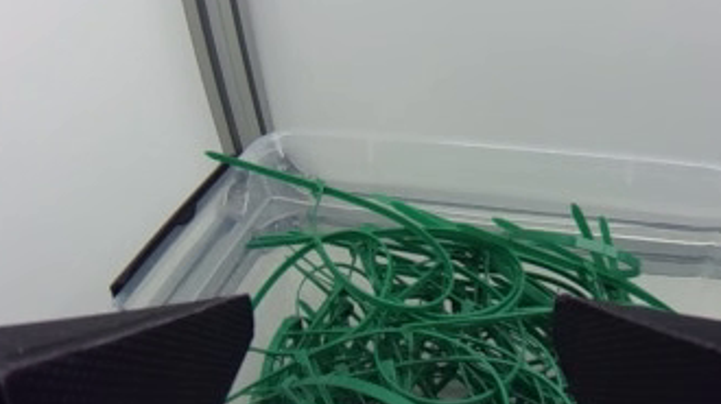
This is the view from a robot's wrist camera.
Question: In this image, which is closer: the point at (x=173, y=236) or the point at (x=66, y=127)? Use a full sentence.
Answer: Of the point at (x=66, y=127) and the point at (x=173, y=236), the one nearer the lens is the point at (x=173, y=236).

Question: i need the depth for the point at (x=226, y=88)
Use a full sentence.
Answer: Looking through the camera, the point at (x=226, y=88) is about 42.6 cm away.

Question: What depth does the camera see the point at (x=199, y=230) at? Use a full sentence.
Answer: Measured from the camera, the point at (x=199, y=230) is 24.2 cm away.

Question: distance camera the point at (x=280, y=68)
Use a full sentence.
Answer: The point at (x=280, y=68) sits 44.5 cm from the camera.

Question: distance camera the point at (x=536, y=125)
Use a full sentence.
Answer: The camera is separated from the point at (x=536, y=125) by 39.2 cm.

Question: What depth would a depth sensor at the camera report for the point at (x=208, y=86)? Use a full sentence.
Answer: The distance between the lens and the point at (x=208, y=86) is 42.3 cm.

